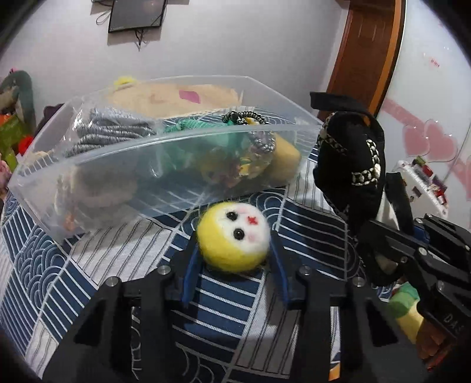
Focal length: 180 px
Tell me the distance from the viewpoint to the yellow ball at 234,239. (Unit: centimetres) 9.9 centimetres.
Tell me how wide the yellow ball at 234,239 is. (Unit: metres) 0.044 metres.
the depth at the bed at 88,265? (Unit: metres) 0.096 metres.
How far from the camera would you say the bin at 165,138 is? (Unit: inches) 3.5 inches.
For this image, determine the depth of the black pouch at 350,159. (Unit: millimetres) 83 millimetres.
